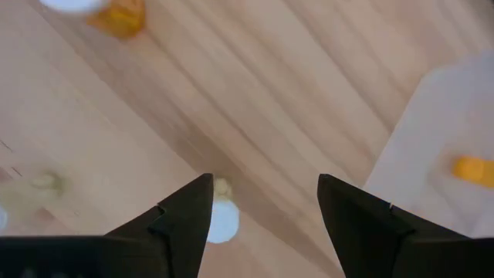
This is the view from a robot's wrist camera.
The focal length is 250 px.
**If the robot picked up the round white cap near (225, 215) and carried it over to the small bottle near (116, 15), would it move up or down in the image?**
up

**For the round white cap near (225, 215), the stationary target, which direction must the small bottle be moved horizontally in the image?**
right

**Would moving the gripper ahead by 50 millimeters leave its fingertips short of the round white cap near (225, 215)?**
nope

